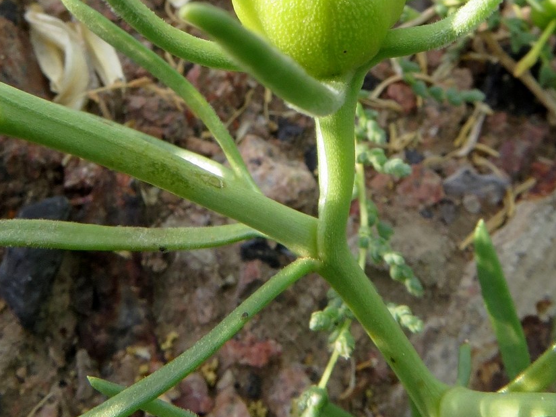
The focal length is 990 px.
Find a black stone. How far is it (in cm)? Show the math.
Pixel: (32, 266)
Edges: (19, 320), (52, 196)
Span in the image = sqrt((52 - 19)^2 + (320 - 196)^2) = 128 px
True span ≈ 1.0 cm
Distance = focal length * true span / span in the image = 990 * 1.0 / 128 = 7.7 cm
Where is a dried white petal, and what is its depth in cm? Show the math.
Pixel: (60, 56)
Edges: (36, 4), (81, 106)
Span in the image = sqrt((81 - 36)^2 + (106 - 4)^2) = 111 px
True span ≈ 1.1 cm
Distance = focal length * true span / span in the image = 990 * 1.1 / 111 = 9.8 cm
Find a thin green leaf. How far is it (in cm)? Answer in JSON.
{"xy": [122, 400], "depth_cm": 5.8}
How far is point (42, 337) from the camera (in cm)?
8.2
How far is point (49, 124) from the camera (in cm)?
5.2
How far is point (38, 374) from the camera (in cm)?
8.0
